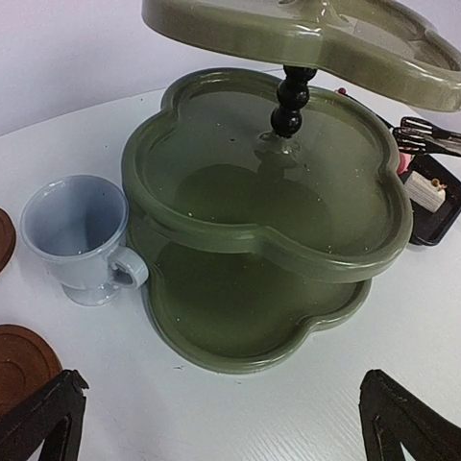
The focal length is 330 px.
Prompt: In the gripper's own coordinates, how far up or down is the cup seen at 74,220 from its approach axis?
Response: Down 3 cm.

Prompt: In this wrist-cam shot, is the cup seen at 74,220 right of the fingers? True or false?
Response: False

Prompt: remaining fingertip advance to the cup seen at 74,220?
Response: About 19 cm.

